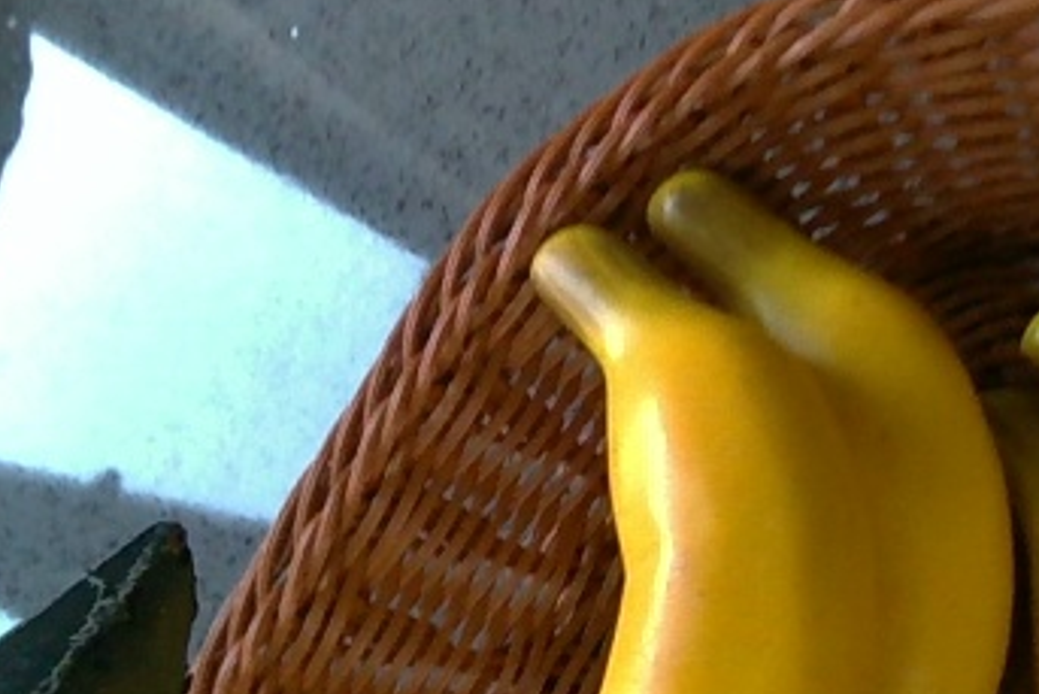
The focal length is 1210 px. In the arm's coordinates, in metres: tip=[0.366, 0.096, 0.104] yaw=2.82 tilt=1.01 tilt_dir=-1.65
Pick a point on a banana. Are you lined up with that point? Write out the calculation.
Banana: pixel (886, 362)
Going straight down, the gripper lands at: (850, 682)
Offset right in the picture ≈ 0.007 m
Offset up in the picture ≈ 0.051 m
Picture right, in the arm's axes = (cos(yaw), sin(yaw)) = (cos(2.82), sin(2.82)) = (-0.949, 0.316)
Picture up, in the arm's axes = (-sin(yaw), cos(yaw)) = (-0.316, -0.949)
Move = offset right × picture right + offset up × picture up = 0.007 × (-0.949, 0.316) + 0.051 × (-0.316, -0.949) = (-0.023, -0.046) m
Target = tip + move = (0.366, 0.096) + (-0.023, -0.046) = (0.343, 0.050) m
Length of the move = √((-0.023)² + (-0.046)²) = 0.051 m
Lined up (within 0.02 m)? 0.051 ≥ 0.02, so no
